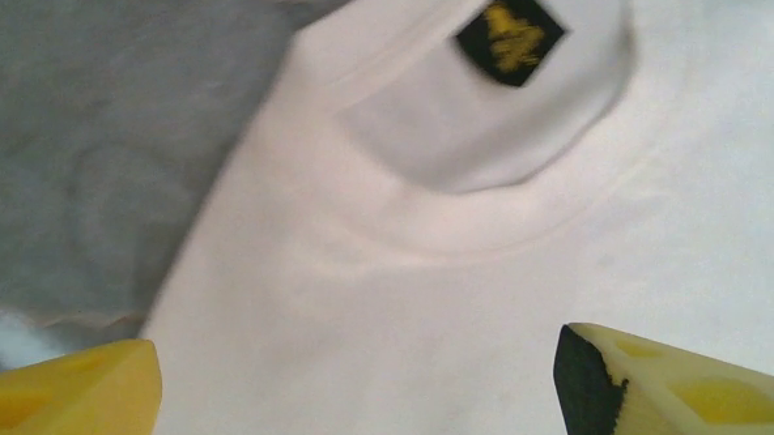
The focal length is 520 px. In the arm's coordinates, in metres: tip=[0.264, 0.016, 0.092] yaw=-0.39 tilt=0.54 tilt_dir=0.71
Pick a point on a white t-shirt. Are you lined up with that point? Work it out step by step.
White t-shirt: pixel (369, 297)
Where the gripper would land: (293, 270)
Error right in the picture ≈ 0.026 m
Error up in the picture ≈ -0.011 m
Picture right, in the arm's axes = (cos(yaw), sin(yaw)) = (cos(-0.39), sin(-0.39)) = (0.925, -0.380)
Picture up, in the arm's axes = (-sin(yaw), cos(yaw)) = (0.380, 0.925)
Move = error right × picture right + error up × picture up = 0.026 × (0.925, -0.380) + (-0.011) × (0.380, 0.925) = (0.020, -0.020) m
Target = tip + move = (0.264, 0.016) + (0.020, -0.020) = (0.284, -0.004) m
Length of the move = √(0.020² + (-0.020)²) = 0.028 m
Lined up (within 0.02 m)? 0.028 ≥ 0.02, so no
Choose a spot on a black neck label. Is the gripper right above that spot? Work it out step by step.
Black neck label: pixel (514, 33)
Where the gripper would land: (293, 270)
Error right in the picture ≈ 0.085 m
Error up in the picture ≈ 0.085 m
Picture right, in the arm's axes = (cos(yaw), sin(yaw)) = (cos(-0.39), sin(-0.39)) = (0.925, -0.380)
Picture up, in the arm's axes = (-sin(yaw), cos(yaw)) = (0.380, 0.925)
Move = error right × picture right + error up × picture up = 0.085 × (0.925, -0.380) + 0.085 × (0.380, 0.925) = (0.111, 0.046) m
Target = tip + move = (0.264, 0.016) + (0.111, 0.046) = (0.375, 0.062) m
Length of the move = √(0.111² + 0.046²) = 0.120 m
Lined up (within 0.02 m)? 0.120 ≥ 0.02, so no
